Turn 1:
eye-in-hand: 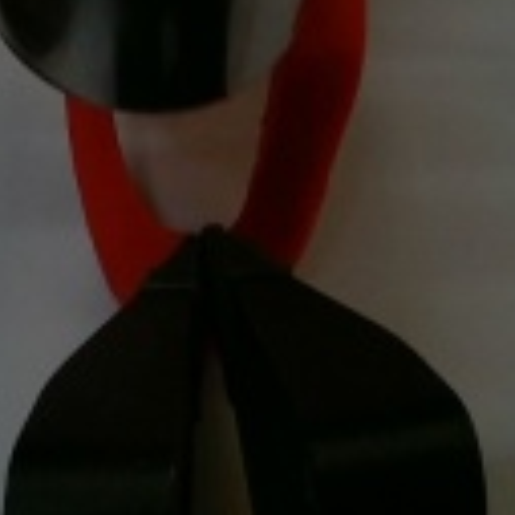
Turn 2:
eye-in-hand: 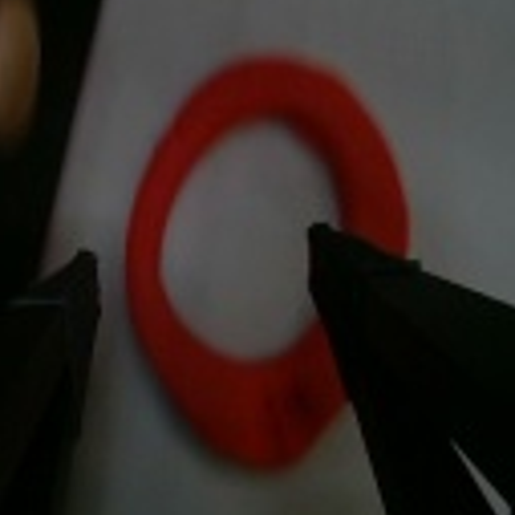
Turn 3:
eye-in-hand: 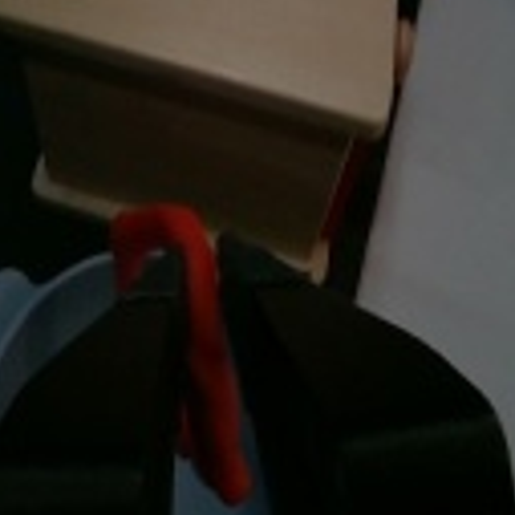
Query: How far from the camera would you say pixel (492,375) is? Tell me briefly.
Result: In camera coordinates, pixel (492,375) has a depth of 300 mm.
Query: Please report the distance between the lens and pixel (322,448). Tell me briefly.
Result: Along the camera's viewing axis, pixel (322,448) is 82 mm out.
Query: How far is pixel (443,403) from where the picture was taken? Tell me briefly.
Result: The camera sees pixel (443,403) at a depth of 80 mm.
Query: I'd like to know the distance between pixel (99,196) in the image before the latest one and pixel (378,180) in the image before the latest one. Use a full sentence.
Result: The estimated distance from pixel (378,180) in the image before the latest one to pixel (99,196) in the image before the latest one is 81 mm.
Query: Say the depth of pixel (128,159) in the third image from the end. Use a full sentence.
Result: Seen from the camera, pixel (128,159) in the third image from the end lies at a depth of 156 mm.
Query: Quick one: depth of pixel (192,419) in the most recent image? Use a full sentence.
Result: Pixel (192,419) in the most recent image sits 135 mm from the camera.
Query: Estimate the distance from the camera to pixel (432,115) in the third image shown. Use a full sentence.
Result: The depth at pixel (432,115) in the third image shown is 345 mm.
